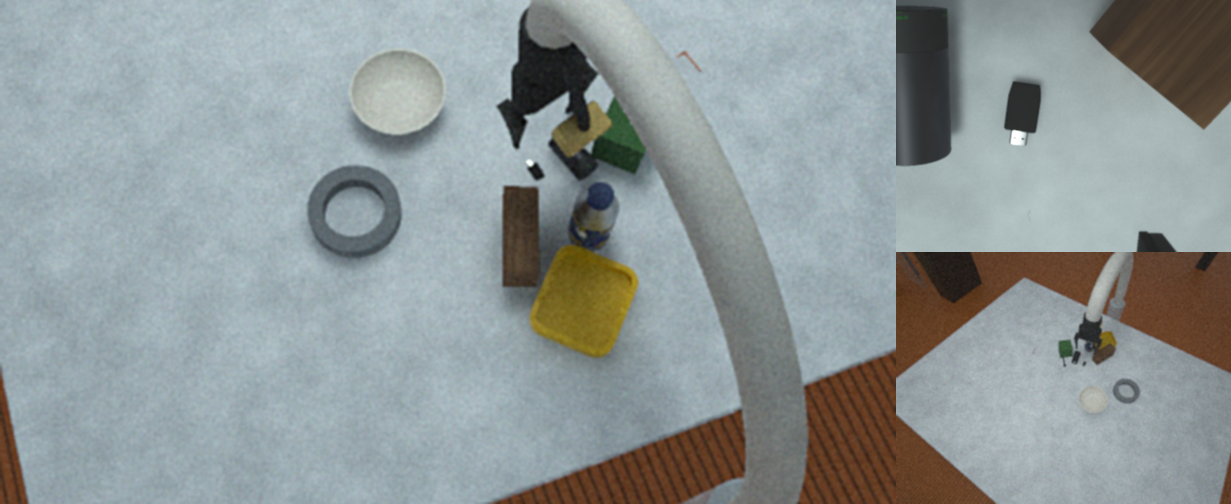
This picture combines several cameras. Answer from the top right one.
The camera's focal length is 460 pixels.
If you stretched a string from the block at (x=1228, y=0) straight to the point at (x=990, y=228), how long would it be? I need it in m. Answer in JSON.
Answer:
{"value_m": 0.149}
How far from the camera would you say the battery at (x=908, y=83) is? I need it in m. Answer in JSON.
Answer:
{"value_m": 0.171}
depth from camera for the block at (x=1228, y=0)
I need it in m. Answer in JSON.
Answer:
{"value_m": 0.143}
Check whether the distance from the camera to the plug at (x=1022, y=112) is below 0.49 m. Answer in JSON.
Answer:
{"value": true}
